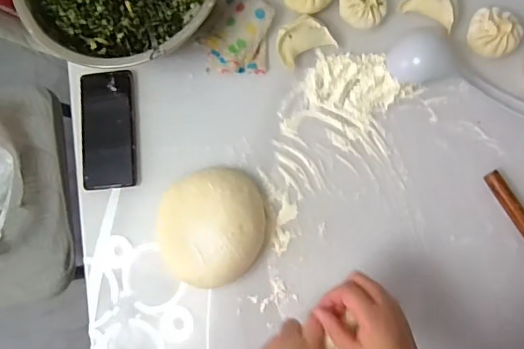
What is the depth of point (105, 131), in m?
0.643
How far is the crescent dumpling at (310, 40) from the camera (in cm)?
63.5
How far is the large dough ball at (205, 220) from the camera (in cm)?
60.8
